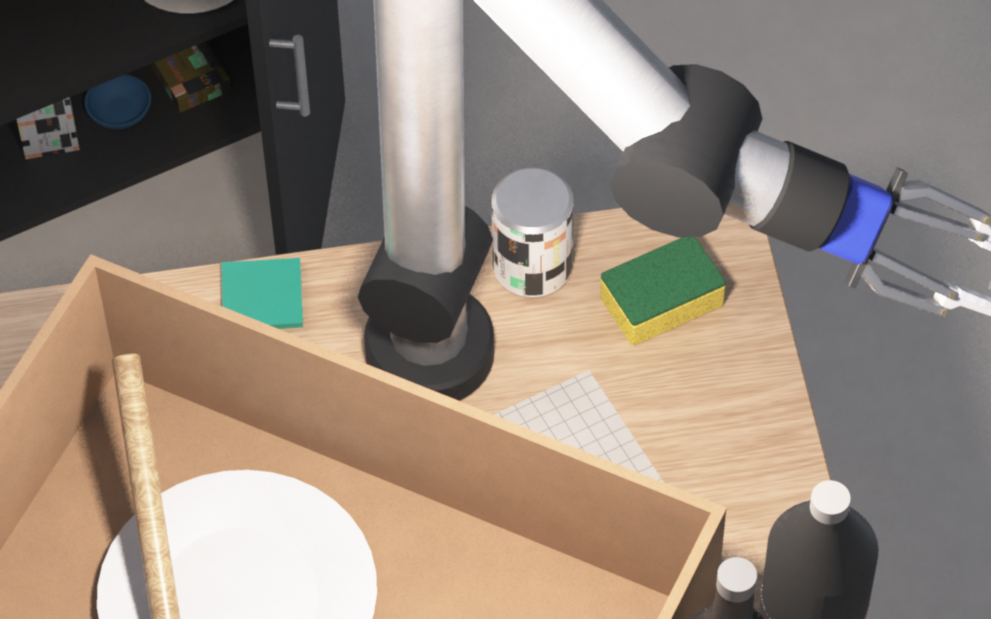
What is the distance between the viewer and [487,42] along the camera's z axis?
13.359 feet

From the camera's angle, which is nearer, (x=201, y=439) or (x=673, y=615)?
(x=673, y=615)

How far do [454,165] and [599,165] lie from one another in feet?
4.528

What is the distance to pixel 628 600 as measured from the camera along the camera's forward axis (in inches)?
107.13

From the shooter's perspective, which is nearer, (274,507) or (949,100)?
(274,507)

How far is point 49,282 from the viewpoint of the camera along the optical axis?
386.8 centimetres

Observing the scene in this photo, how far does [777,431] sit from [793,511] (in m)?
0.348

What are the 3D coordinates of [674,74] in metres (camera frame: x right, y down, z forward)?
(0.136, -0.178, 2.372)

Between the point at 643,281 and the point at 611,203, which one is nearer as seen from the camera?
the point at 643,281

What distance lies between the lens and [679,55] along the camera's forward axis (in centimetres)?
405.7

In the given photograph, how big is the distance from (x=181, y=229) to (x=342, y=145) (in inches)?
9.30

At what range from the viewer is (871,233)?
7.900ft

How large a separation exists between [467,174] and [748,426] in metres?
1.194

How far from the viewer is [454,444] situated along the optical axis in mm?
2681

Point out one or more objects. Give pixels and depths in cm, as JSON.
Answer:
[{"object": "can", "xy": [532, 232], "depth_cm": 281.3}, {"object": "sponge", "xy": [662, 289], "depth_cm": 285.8}]

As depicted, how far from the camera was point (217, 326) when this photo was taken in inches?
106.51

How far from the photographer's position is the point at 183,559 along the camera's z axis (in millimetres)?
2743

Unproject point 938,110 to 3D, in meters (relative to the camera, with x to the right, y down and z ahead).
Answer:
(0.566, -0.254, 4.004)
